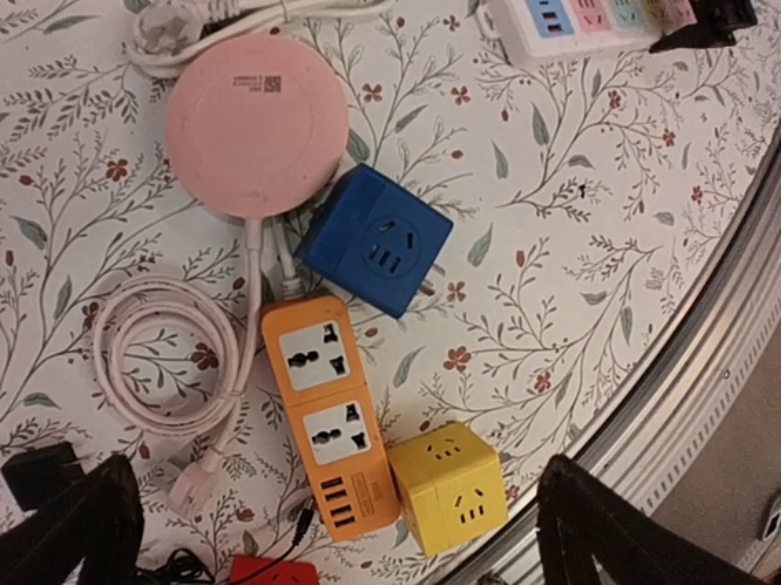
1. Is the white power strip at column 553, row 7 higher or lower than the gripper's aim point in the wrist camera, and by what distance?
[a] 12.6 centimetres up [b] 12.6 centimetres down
a
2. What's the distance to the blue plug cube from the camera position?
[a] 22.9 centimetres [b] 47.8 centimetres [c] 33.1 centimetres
a
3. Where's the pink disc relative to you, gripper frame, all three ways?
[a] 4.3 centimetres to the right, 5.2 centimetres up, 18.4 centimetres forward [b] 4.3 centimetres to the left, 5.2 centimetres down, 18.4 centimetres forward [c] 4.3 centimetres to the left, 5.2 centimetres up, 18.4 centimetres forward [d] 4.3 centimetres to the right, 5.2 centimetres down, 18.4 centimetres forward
c
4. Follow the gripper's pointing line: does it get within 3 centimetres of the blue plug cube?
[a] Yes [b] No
a
